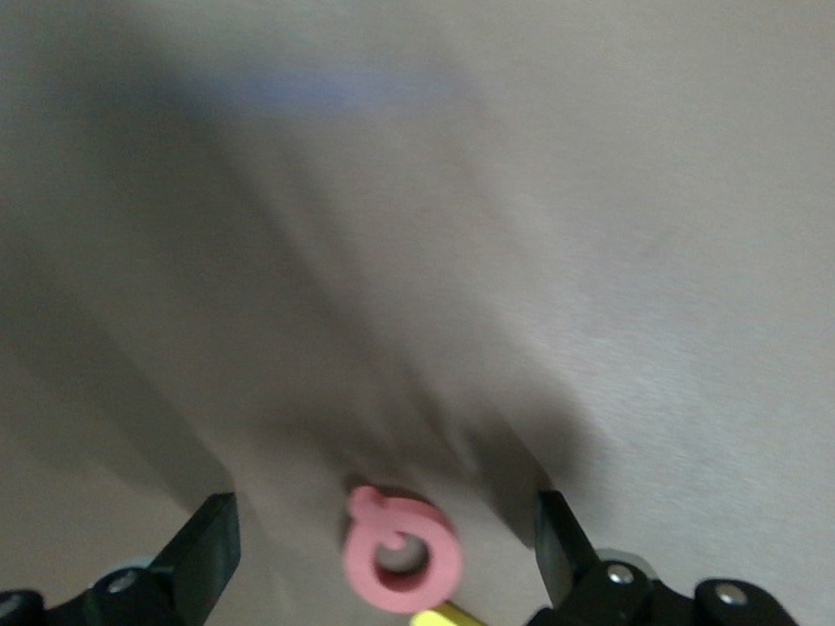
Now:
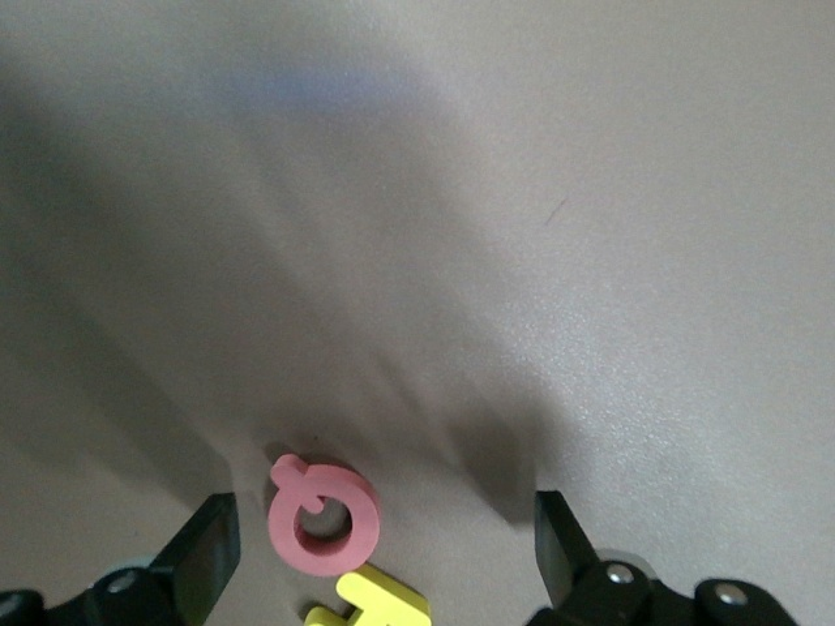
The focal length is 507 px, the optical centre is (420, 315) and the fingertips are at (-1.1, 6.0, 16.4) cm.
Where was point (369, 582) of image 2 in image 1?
[443, 618]
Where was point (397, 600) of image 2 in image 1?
out of view
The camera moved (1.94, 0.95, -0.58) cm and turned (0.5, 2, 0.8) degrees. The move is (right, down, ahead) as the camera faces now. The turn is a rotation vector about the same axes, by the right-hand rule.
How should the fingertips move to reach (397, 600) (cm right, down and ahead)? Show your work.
Same point in image 1: out of view, so can't triangulate
Depth by eye ≈ 15.1 cm
Right of the camera = (x - centre x) · depth / focal length = (397 - 420) · 15.1 / 507 = -0.7 cm
Down from the camera = (y - centre y) · depth / focal length = (600 - 315) · 15.1 / 507 = 8.5 cm
From the fingertips = (right, down, depth) - fingertips = (-0.7, 8.5, 15.1) - (-1.1, 6.0, 16.4) = (0.4, 2.5, -1.3) cm
Would the fingertips close on that exact spot? no
